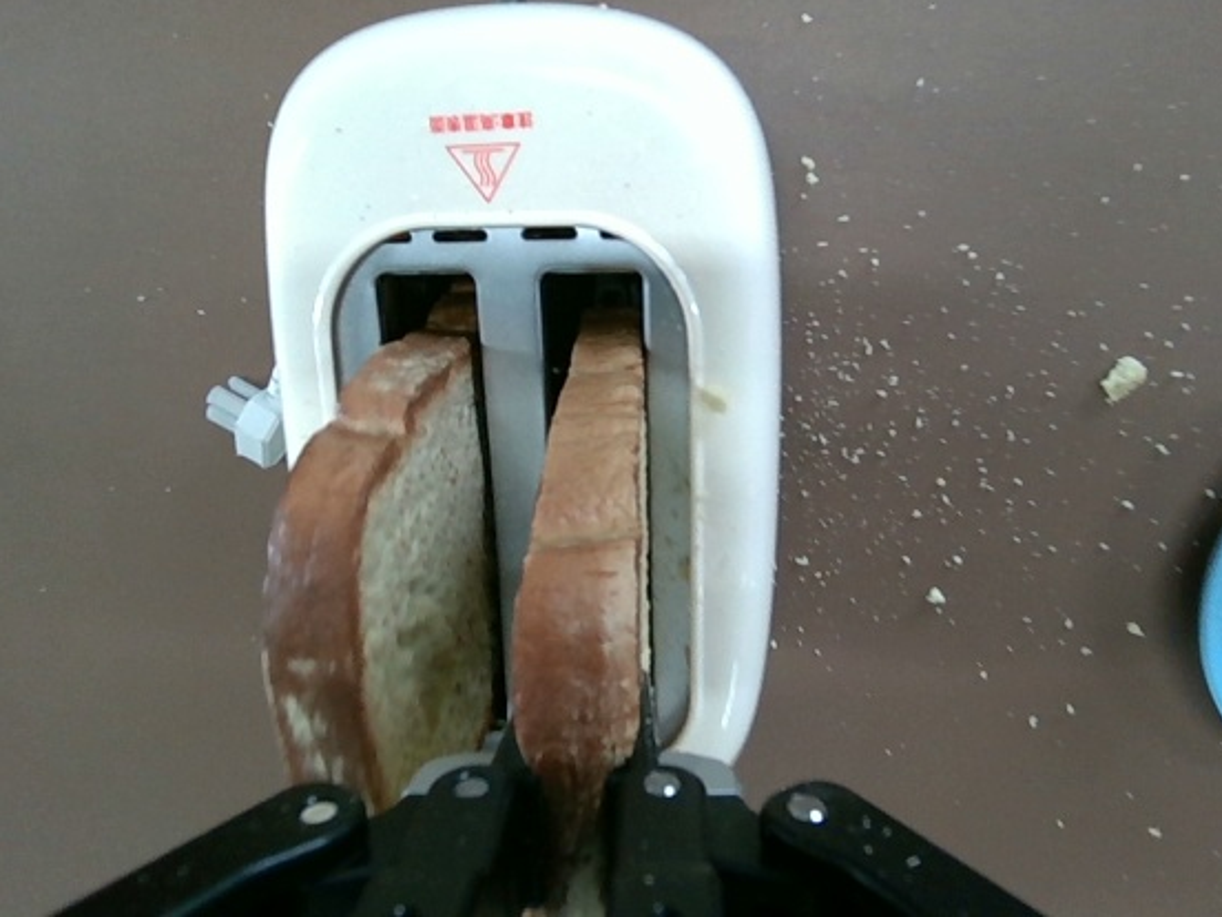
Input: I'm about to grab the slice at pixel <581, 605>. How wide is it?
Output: I'd say 1.8 cm.
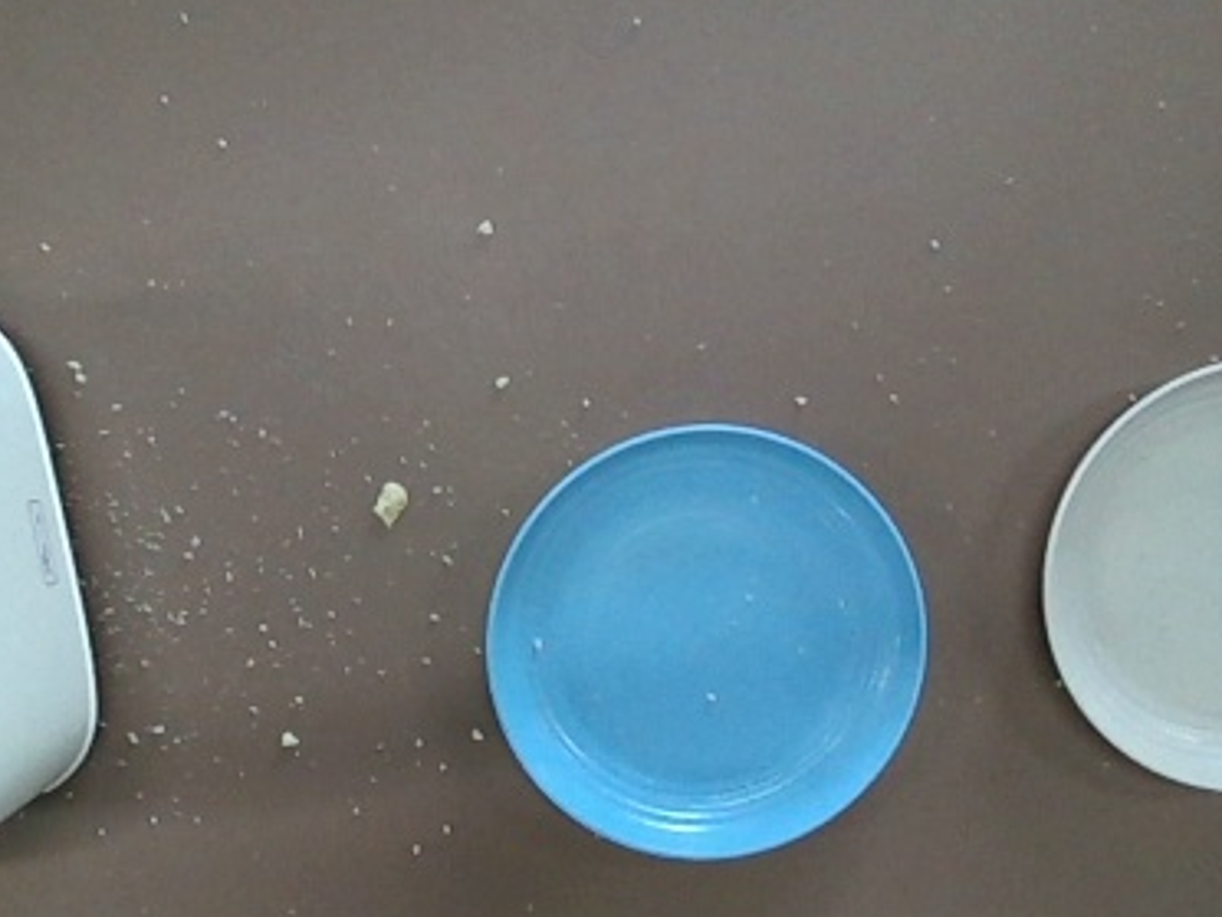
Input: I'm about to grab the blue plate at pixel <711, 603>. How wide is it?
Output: I'd say 19.6 cm.
